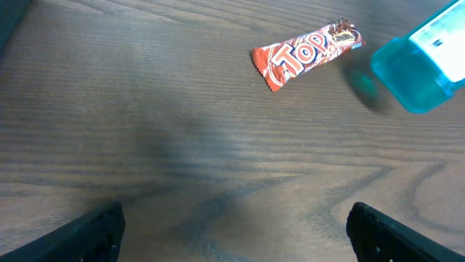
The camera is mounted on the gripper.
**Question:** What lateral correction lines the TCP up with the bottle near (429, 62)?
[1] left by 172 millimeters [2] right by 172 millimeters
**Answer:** [2]

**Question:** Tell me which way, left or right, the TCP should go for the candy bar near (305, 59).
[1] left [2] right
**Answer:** [2]

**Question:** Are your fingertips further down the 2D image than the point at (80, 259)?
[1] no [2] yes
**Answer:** [1]

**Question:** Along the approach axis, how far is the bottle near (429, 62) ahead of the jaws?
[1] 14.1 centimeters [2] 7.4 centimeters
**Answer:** [1]

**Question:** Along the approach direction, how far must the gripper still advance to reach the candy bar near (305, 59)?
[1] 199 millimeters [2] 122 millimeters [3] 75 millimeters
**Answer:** [1]

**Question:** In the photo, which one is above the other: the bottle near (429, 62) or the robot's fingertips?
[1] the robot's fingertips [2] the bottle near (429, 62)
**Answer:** [2]

